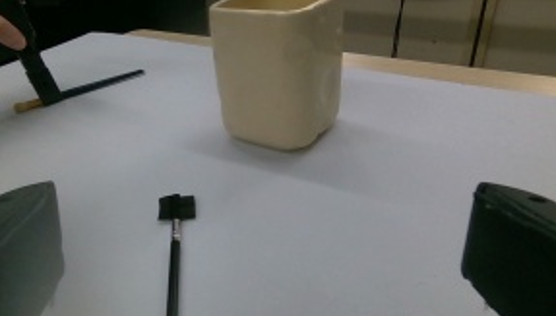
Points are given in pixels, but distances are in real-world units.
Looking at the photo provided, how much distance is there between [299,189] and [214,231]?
0.232 feet

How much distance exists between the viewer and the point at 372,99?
0.417 meters

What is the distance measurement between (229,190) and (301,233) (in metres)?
0.067

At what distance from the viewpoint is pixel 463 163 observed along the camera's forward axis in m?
0.320

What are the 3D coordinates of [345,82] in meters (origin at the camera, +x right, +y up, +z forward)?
(0.070, 0.079, 0.457)

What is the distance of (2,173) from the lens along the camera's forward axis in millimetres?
331

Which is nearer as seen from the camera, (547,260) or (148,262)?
(547,260)

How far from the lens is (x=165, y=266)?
240mm

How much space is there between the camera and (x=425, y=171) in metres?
0.313

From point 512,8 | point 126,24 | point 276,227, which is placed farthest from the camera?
point 512,8

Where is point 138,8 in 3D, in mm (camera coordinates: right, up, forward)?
(-408, 437, 1195)

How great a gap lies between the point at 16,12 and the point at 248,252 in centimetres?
32.7

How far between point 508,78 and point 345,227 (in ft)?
1.095

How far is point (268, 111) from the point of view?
32.0 cm

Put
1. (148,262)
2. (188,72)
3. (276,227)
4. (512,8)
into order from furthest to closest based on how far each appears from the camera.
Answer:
(512,8) > (188,72) > (276,227) > (148,262)

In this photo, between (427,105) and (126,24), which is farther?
(126,24)

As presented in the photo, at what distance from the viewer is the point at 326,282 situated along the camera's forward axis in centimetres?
22.9

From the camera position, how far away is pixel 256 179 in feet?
1.024

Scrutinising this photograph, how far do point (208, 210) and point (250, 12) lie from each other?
0.137m

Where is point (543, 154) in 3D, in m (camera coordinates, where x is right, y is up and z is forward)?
(0.188, 0.002, 0.326)

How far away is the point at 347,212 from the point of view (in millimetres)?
278

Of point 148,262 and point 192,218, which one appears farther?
point 192,218

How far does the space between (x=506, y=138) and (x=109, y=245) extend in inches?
11.96
